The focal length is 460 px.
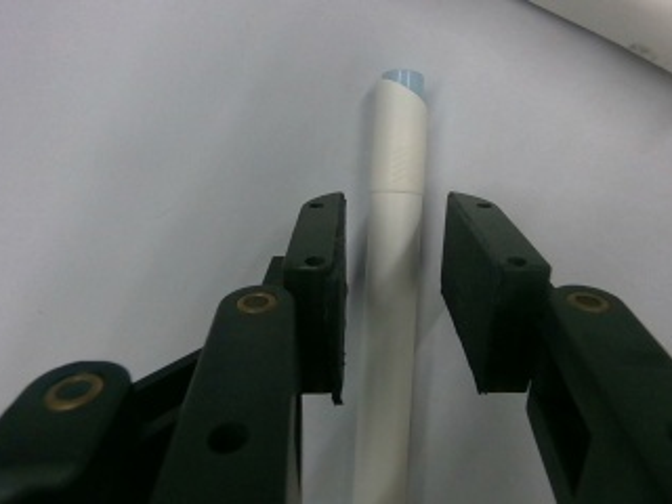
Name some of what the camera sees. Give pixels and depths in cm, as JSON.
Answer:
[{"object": "thin white pen", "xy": [395, 240], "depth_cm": 10.3}]

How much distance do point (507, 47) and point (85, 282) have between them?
0.13 m

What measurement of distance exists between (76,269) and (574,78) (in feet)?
0.46

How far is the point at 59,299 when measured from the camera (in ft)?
0.43

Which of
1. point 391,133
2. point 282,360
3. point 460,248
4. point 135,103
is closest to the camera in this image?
point 282,360

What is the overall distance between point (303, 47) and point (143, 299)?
3.13 inches

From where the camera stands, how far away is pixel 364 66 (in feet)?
0.38

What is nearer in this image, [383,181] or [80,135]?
[383,181]

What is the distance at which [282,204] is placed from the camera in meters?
0.12

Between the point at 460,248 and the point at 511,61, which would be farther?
the point at 511,61

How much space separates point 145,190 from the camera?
0.414ft

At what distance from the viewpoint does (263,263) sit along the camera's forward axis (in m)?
0.12

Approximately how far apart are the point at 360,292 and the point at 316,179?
3.2cm

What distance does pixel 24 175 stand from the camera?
0.13m

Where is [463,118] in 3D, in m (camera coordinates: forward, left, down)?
(0.113, -0.032, -0.034)

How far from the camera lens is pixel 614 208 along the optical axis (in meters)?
0.11

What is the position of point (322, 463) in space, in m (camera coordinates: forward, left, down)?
(0.121, 0.003, 0.056)

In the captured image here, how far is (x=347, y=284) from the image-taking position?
0.12 m
